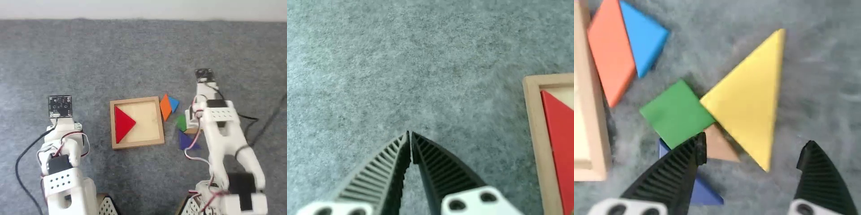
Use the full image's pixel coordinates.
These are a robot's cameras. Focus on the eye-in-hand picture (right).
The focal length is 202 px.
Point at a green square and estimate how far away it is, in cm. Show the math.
Pixel: (676, 112)
Edge pixels: (656, 131), (698, 98)
Span in pixels = √((698 - 656)² + (131 - 98)²) = 53 px
Real span ≈ 3.6 cm
Depth = focal length × real span / span in pixels = 202 × 3.6 / 53 = 13.7 cm
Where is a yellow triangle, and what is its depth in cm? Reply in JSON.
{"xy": [750, 103], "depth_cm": 13.0}
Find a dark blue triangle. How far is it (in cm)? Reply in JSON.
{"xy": [701, 193], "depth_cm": 14.7}
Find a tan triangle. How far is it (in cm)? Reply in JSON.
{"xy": [720, 146], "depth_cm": 13.8}
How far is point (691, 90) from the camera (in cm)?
13.7
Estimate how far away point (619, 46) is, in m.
0.124
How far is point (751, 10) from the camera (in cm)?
12.7
